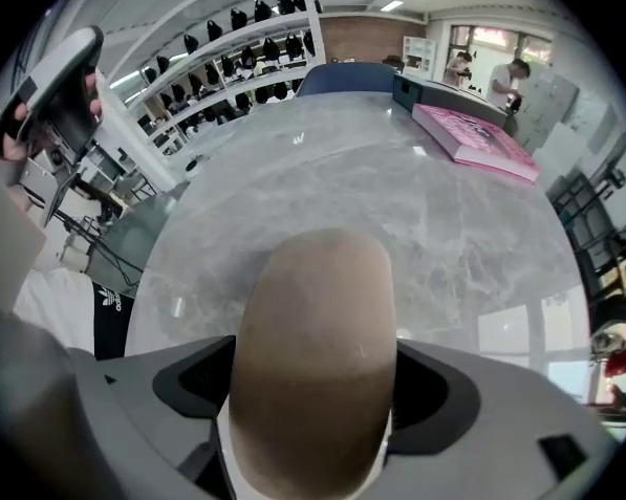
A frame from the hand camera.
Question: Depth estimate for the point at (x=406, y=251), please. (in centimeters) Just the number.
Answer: 12.4

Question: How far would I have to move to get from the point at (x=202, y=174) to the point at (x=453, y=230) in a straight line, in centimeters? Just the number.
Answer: 37.1

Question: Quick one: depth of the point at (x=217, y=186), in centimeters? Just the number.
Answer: 20.9

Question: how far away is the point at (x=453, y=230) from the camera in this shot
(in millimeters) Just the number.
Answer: 123

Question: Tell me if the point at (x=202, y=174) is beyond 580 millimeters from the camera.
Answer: no

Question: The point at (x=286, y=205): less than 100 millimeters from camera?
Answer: no

